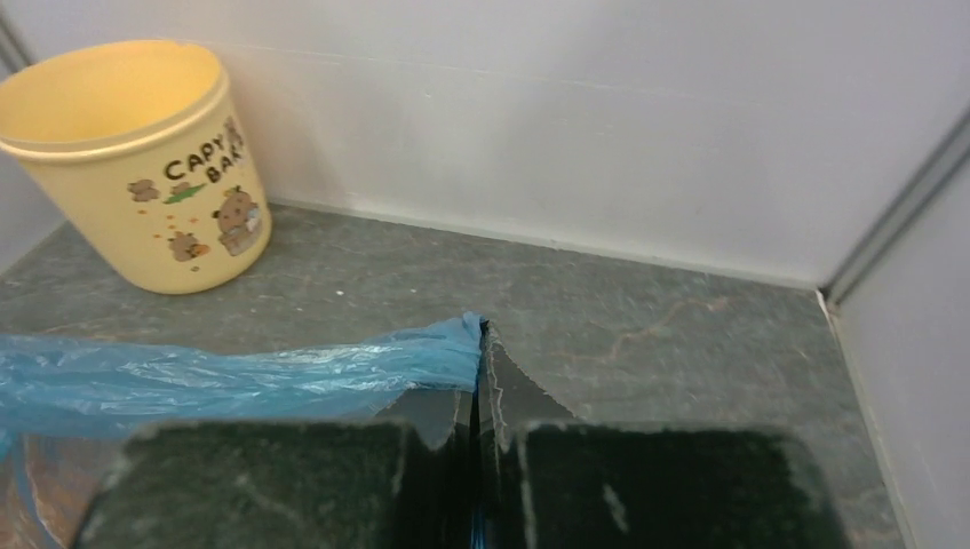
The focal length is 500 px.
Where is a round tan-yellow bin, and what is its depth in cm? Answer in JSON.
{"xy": [122, 134], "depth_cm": 46.8}
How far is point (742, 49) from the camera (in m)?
0.508
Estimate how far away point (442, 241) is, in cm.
72.5
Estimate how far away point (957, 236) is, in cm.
50.3
